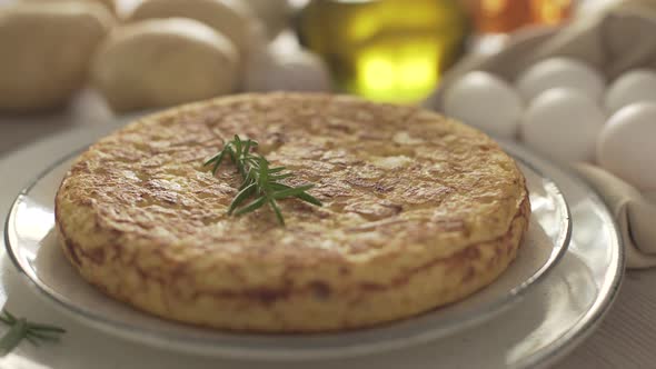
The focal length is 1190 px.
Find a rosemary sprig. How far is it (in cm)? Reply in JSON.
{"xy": [258, 180], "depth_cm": 53.8}
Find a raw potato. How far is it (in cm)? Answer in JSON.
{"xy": [164, 65], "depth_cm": 75.1}
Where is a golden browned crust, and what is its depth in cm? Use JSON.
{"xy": [322, 257], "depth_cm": 48.9}
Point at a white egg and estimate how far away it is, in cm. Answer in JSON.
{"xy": [563, 125], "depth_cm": 67.2}
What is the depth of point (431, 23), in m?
0.782
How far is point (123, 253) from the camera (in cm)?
50.1
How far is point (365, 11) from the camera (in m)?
0.772
